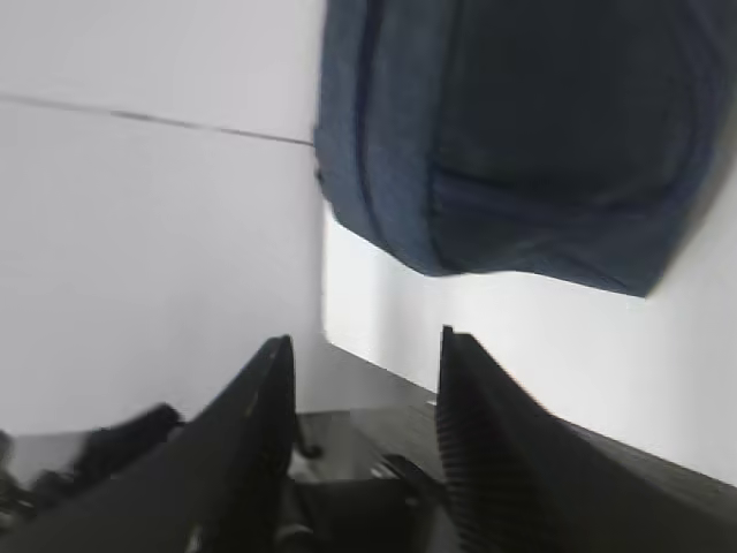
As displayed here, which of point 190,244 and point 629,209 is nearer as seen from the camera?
point 629,209

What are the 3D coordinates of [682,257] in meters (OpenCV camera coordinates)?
(0.185, 0.001, 0.338)

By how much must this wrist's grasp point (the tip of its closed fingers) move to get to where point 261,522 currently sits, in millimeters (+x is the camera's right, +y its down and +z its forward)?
(-16, 17, -30)

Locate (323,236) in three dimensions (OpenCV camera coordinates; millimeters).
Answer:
(-76, -30, 897)

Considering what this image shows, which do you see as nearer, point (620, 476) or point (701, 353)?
point (620, 476)

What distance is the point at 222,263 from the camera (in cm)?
81.8

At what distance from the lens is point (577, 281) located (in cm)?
33.2

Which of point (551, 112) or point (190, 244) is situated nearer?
point (551, 112)

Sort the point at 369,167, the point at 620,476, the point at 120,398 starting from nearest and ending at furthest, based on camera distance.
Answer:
the point at 620,476
the point at 369,167
the point at 120,398

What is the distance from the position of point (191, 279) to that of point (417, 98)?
2.079ft

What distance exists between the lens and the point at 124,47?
771 millimetres

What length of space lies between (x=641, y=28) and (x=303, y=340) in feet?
2.305

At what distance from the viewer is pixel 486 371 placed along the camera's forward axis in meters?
0.099

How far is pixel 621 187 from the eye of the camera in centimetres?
24.9

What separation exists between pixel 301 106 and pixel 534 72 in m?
0.711

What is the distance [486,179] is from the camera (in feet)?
0.758

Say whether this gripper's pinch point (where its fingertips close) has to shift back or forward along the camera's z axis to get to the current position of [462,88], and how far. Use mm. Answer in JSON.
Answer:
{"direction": "forward", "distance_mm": 100}

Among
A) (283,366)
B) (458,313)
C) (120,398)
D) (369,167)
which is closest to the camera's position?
(283,366)

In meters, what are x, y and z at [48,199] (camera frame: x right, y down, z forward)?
(-0.411, -0.071, 0.727)

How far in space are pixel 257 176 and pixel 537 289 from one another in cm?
52.5

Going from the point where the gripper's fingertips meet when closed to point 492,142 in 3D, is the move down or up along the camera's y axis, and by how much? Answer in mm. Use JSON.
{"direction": "up", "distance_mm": 71}

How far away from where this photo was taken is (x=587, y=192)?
24.3 centimetres

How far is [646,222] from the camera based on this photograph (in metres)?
0.280

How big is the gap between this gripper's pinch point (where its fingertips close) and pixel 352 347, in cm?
66.3

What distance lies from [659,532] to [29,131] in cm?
83.0

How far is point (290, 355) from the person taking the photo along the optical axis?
111 mm

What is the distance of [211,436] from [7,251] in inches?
29.96
